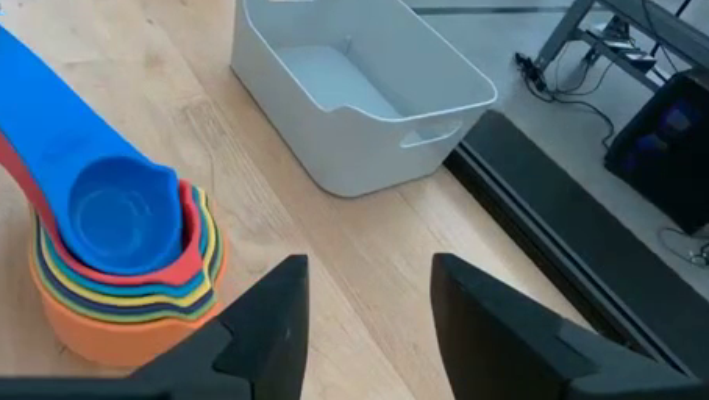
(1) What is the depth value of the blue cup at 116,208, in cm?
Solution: 21
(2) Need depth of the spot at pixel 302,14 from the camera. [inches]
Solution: 18
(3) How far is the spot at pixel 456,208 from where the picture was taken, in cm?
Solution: 40
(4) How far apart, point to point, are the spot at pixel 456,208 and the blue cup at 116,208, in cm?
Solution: 27
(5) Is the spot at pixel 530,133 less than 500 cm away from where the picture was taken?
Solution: Yes.
